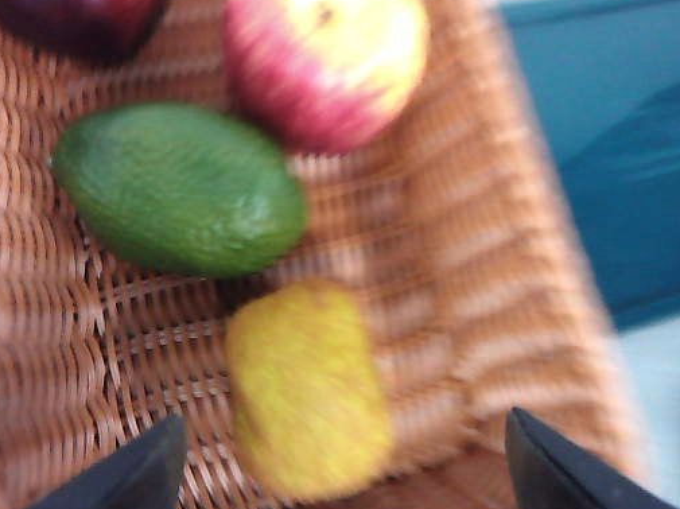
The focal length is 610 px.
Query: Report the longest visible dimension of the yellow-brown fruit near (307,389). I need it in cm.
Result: Roughly 6.7 cm
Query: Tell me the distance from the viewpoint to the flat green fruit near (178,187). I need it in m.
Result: Roughly 0.190 m
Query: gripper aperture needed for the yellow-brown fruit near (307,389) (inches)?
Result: Roughly 1.9 in
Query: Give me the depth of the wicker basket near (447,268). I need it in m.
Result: Roughly 0.240 m
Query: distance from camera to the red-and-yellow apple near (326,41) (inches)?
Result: Roughly 7.5 in
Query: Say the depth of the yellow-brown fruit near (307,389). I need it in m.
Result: Roughly 0.187 m
